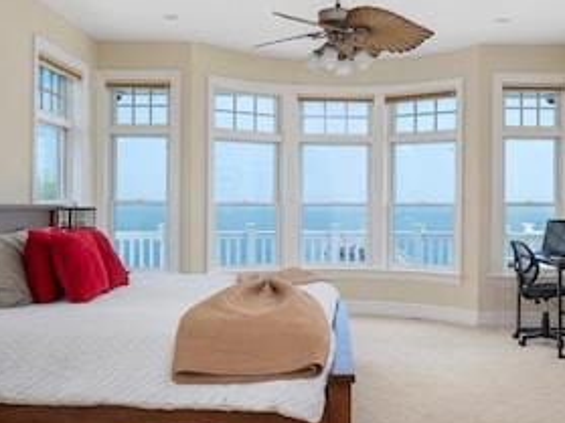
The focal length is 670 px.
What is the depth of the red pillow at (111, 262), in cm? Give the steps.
Endpoints: (94, 227), (117, 288)
Physical size ≈ 42.6 cm
Size in the image = sqrt((117 - 94)^2 + (288 - 227)^2) = 65 px
Distance from the camera = focal length * physical size / size in the image = 670 * 42.6 / 65 = 439.1 cm
